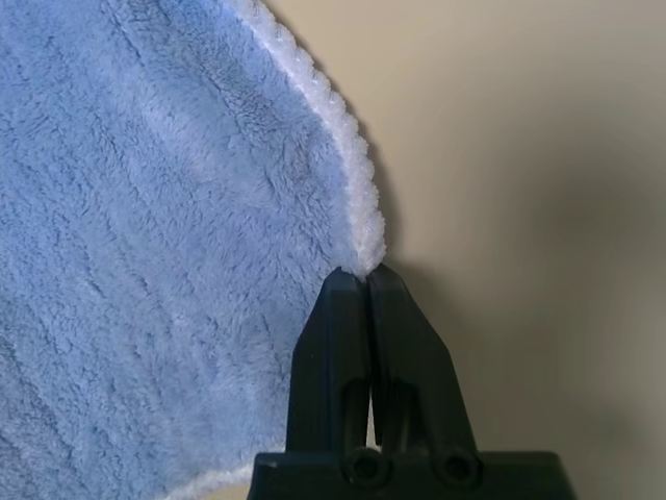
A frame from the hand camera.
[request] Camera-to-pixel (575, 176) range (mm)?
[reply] About 130 mm
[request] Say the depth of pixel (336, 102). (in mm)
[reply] About 124 mm
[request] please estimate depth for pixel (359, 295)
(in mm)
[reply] About 106 mm
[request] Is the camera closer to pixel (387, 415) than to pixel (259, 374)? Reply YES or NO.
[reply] YES
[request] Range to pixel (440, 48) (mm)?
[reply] About 127 mm
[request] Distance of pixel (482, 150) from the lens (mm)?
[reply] About 131 mm
